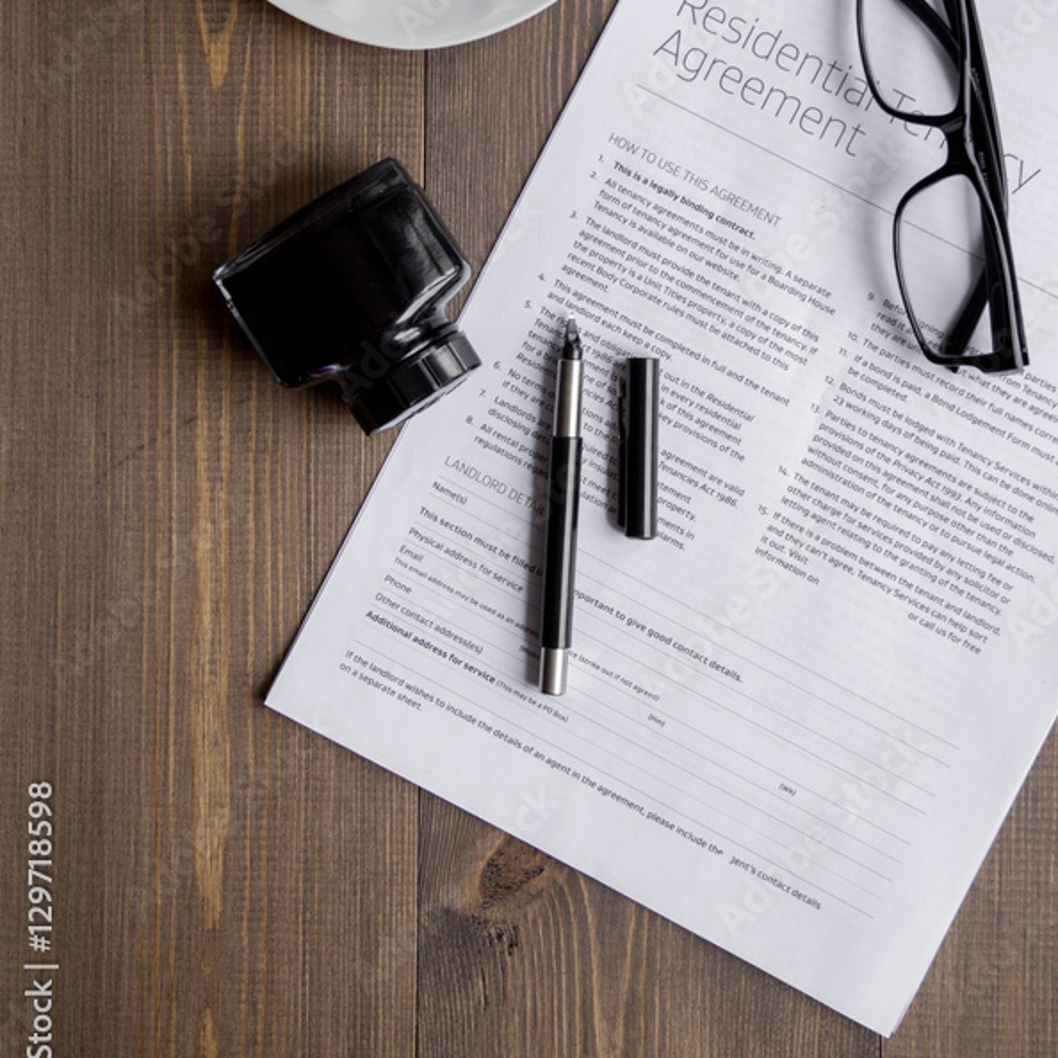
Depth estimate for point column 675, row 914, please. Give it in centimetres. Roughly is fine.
48
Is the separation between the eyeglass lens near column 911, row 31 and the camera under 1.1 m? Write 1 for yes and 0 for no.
1
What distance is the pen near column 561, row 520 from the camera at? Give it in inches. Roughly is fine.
19
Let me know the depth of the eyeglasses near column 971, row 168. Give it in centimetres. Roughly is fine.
47
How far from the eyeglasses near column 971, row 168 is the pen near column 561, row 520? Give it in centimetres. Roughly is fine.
16
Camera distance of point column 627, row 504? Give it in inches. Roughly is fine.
19
